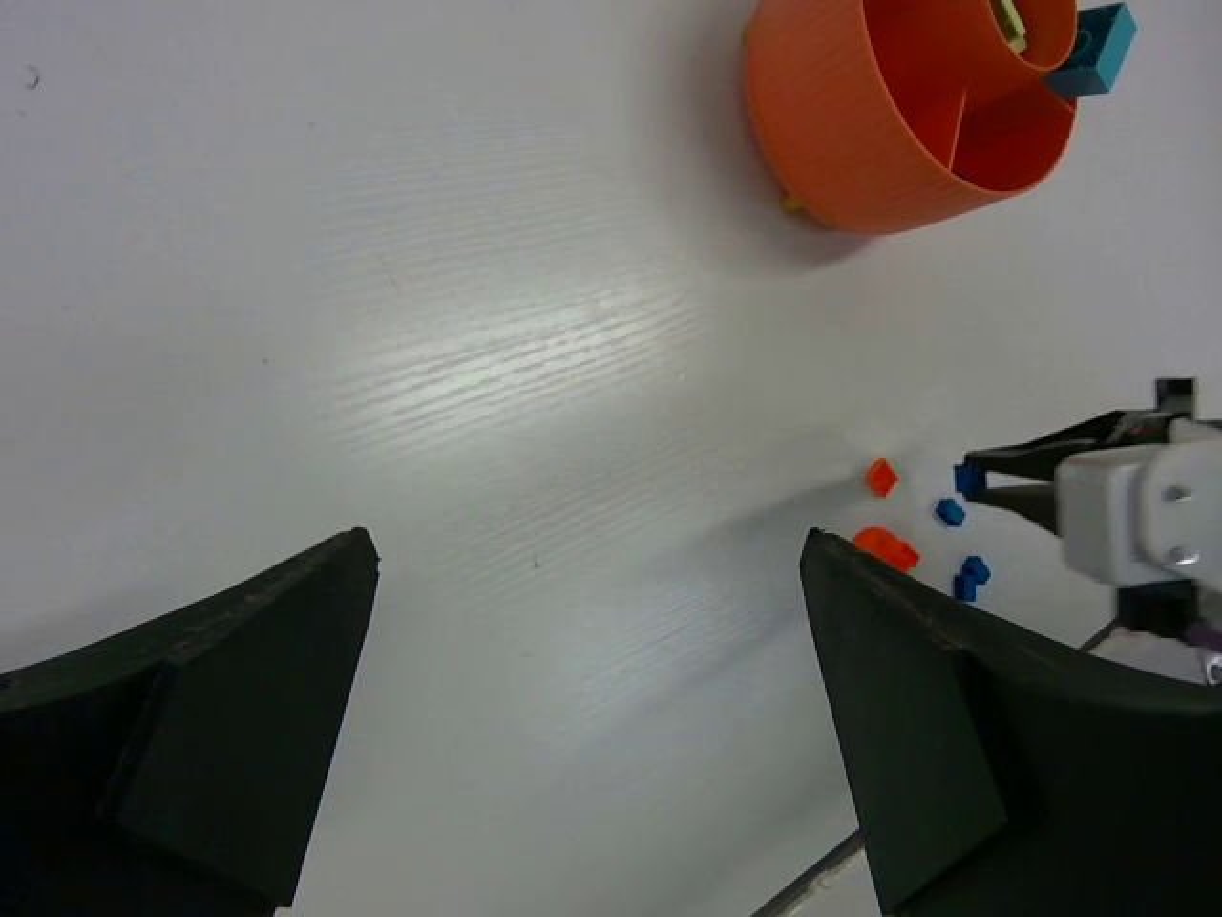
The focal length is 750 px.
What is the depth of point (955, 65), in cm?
31.4
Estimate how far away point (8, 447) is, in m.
0.24
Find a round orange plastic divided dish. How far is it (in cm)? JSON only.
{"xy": [898, 153], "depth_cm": 31.6}
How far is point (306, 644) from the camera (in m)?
0.12
